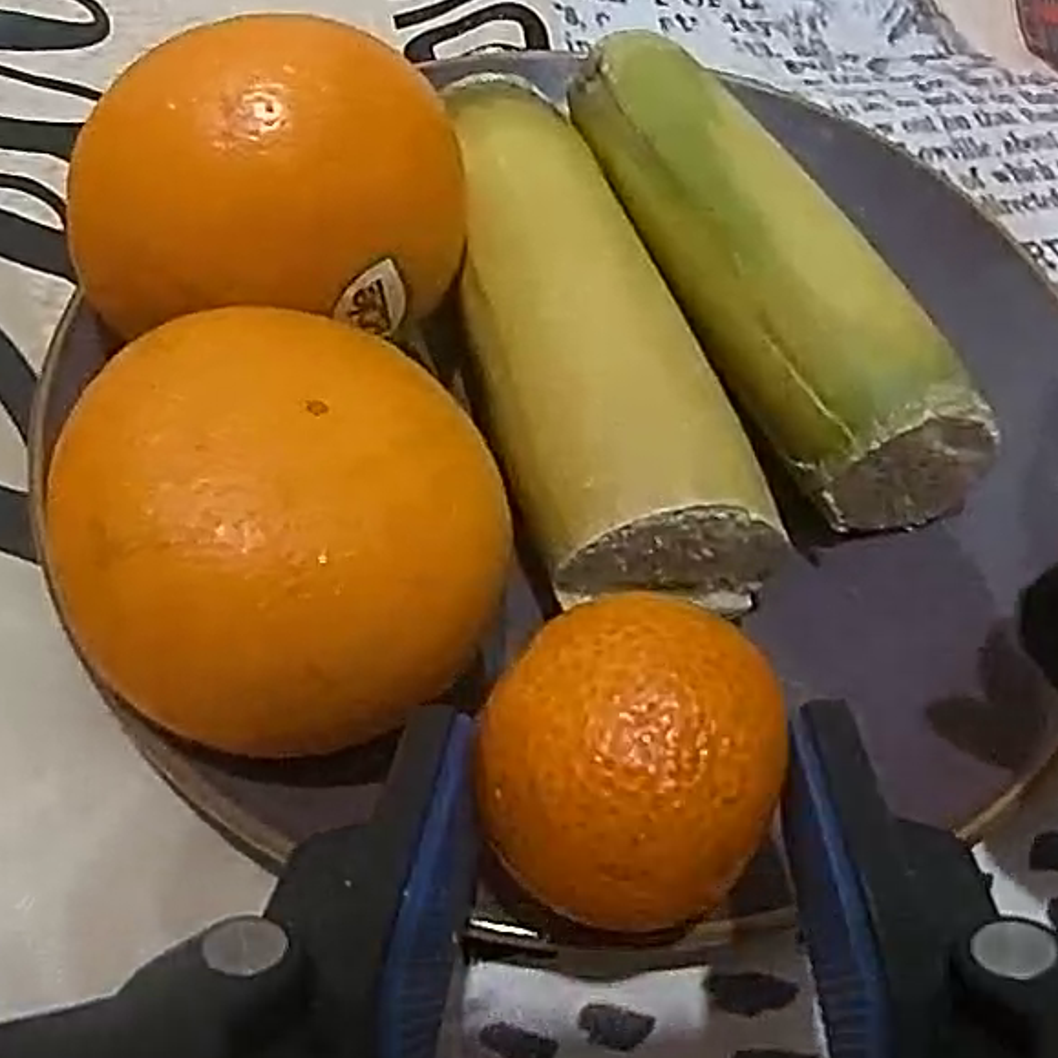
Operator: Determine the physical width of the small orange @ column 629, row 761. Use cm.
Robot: 3.1 cm
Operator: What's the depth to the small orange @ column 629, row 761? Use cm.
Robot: 10.6 cm
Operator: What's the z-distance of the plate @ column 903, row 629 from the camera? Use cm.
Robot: 18.4 cm
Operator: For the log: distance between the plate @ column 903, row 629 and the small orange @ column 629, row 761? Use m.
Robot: 0.090 m
